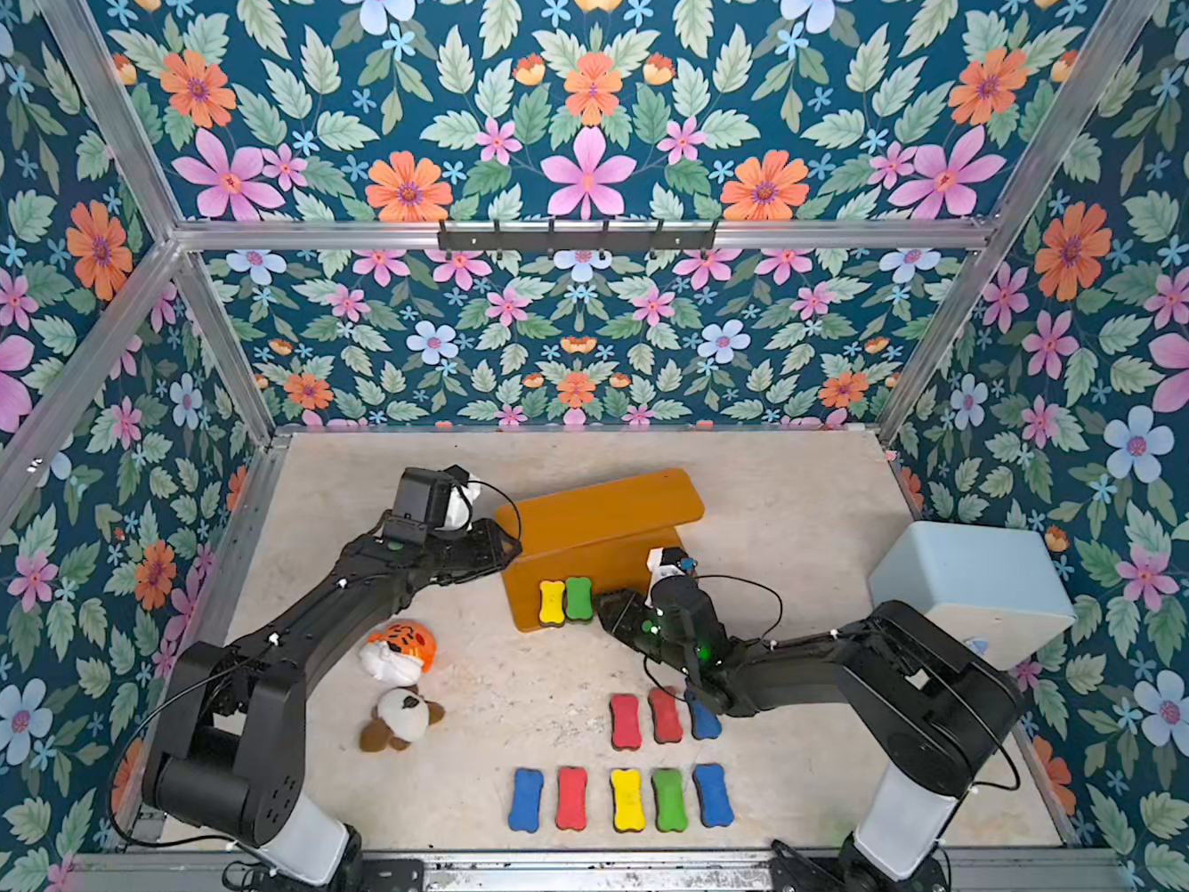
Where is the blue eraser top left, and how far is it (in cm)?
(528, 782), 82.3 cm
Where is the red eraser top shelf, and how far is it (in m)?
(573, 783), 0.835 m
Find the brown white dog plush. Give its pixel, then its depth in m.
(402, 716), 0.866 m
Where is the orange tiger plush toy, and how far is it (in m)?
(404, 650), 0.891 m
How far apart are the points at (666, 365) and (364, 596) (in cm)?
76.1
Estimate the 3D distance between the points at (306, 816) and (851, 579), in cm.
84.7
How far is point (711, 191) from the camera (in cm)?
92.7
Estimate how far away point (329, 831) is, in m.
0.630
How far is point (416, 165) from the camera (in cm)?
89.0
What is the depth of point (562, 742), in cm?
87.1
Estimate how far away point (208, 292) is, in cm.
102.7
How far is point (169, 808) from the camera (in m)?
0.458
